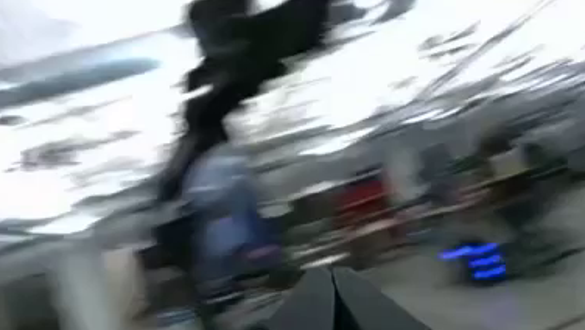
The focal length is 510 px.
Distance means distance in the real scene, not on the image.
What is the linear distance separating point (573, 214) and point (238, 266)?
15.335 feet

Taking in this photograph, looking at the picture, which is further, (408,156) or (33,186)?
(408,156)

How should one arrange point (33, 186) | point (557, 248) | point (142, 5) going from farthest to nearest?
point (557, 248) → point (33, 186) → point (142, 5)

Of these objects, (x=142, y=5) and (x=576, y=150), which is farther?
(x=576, y=150)

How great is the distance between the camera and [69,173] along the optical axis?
15.262 feet

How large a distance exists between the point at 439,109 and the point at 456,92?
0.23 meters

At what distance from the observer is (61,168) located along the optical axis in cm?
464.1

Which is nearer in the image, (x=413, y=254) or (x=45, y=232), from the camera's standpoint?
(x=45, y=232)

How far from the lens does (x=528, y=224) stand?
199.92 inches

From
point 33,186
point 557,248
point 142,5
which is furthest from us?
point 557,248

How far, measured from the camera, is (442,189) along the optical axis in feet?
17.36

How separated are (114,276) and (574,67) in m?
4.77

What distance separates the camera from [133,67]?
4.50 m

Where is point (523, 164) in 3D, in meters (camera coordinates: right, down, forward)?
(2.330, -0.001, 5.137)

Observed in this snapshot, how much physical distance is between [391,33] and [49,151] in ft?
11.06

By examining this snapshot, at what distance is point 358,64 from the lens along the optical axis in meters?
4.94

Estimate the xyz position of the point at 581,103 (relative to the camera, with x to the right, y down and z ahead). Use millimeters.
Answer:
(2808, -591, 4997)

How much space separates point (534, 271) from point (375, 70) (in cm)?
247.9

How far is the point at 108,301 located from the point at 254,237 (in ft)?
12.90

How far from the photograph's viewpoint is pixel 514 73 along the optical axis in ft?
16.27

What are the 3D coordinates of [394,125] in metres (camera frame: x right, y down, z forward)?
(1.048, -0.399, 5.265)

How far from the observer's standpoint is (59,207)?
4637 millimetres

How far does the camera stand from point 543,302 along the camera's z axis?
152.53 inches
